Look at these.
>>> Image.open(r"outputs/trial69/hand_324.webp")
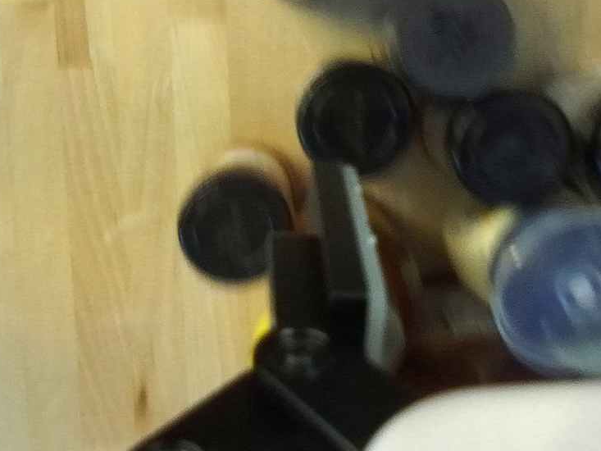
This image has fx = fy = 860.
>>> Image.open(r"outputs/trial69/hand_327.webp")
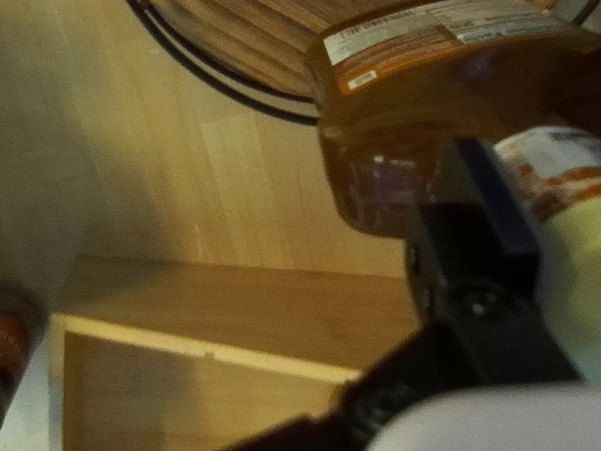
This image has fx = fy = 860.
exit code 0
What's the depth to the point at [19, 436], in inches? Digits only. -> 18.9
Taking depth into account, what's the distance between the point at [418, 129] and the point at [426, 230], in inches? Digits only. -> 2.4
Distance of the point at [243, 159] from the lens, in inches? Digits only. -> 17.0
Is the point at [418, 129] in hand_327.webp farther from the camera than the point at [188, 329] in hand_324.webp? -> no
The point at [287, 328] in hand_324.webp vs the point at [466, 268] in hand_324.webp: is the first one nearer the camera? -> yes
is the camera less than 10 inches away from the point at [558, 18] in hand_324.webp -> no
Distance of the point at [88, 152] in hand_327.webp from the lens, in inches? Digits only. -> 16.7
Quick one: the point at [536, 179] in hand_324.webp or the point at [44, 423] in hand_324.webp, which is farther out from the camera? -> point at [44, 423] in hand_324.webp
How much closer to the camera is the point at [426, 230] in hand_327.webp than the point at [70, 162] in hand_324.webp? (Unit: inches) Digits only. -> 11.0
